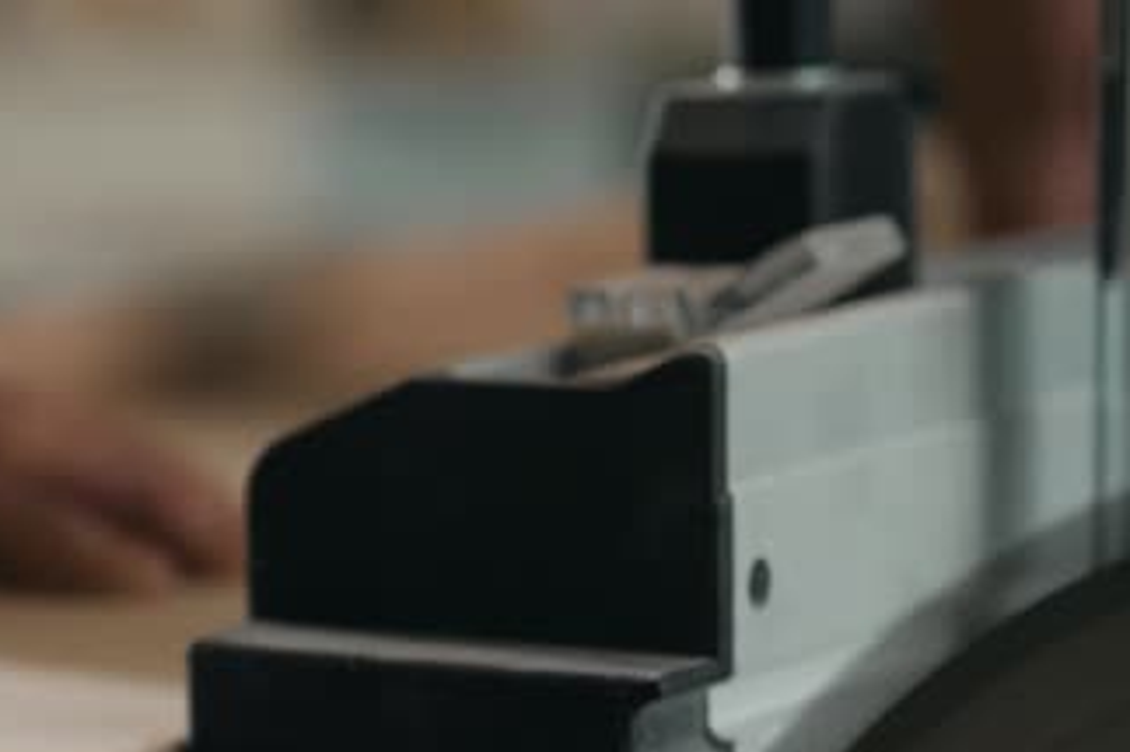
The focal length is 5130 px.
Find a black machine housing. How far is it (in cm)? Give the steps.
Pixel: (488, 606)
Endpoints: (194, 718), (725, 515)
Apparent span = sqrt((725 - 194)^2 + (718 - 515)^2) = 568 px
Actual span ≈ 9.5 cm
Depth = focal length * actual span / apparent span = 5130 * 9.5 / 568 = 85.8 cm
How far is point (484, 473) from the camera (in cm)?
85.9
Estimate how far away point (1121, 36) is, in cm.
91.1
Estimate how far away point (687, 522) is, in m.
0.845
